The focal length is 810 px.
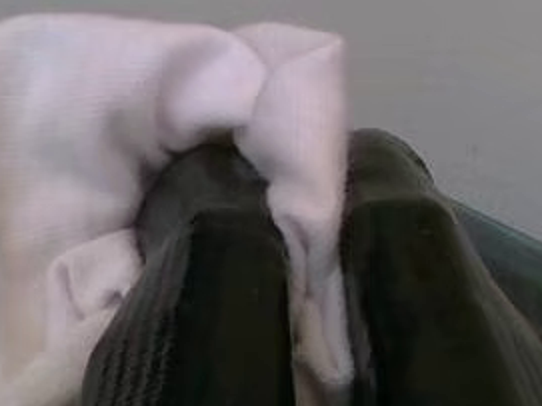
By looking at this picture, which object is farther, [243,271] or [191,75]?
[191,75]

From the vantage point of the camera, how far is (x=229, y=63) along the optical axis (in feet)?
0.313

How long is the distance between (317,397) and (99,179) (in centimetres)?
4.0

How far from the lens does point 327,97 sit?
0.289 ft

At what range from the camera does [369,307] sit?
0.071 meters

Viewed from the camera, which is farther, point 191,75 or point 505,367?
point 191,75

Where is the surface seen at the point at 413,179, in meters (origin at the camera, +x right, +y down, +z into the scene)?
(0.014, -0.003, 0.083)

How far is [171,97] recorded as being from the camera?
0.315ft

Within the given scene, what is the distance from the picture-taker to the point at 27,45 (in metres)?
0.098

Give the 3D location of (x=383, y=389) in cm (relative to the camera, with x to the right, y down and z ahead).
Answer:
(0.9, 1.4, 6.5)

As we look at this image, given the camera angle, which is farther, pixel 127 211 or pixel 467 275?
pixel 127 211

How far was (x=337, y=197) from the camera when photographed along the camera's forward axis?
8.0cm

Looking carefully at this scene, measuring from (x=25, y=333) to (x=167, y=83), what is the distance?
0.109ft

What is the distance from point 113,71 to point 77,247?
22 mm

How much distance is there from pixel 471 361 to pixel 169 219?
35mm

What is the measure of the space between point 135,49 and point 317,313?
0.041 metres

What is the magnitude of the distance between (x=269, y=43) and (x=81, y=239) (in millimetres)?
33

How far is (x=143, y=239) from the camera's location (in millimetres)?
96

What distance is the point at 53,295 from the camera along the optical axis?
3.72 inches

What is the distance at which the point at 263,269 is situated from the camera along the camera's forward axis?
7.0cm

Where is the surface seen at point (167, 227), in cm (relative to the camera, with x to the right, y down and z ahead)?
(-1.1, 0.2, 8.4)
